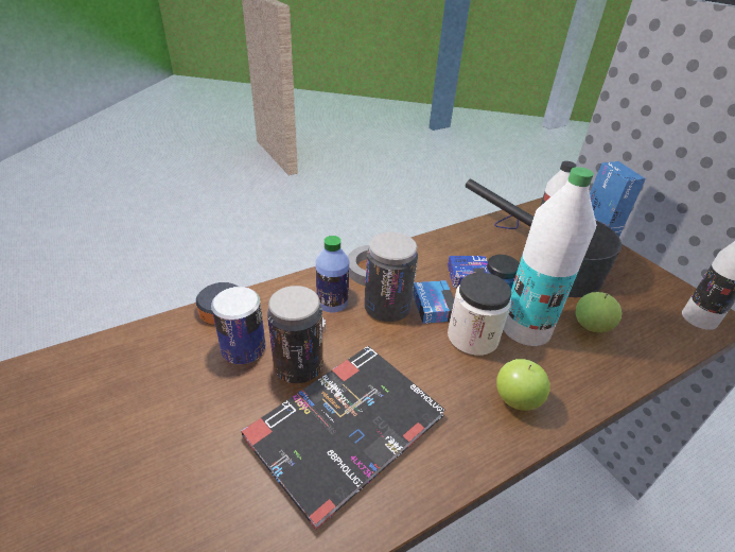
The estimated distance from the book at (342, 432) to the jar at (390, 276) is 262 millimetres.
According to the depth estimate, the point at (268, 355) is 782 millimetres from the camera.
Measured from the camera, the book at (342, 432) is 659 millimetres away.
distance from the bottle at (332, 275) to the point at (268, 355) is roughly 172 millimetres
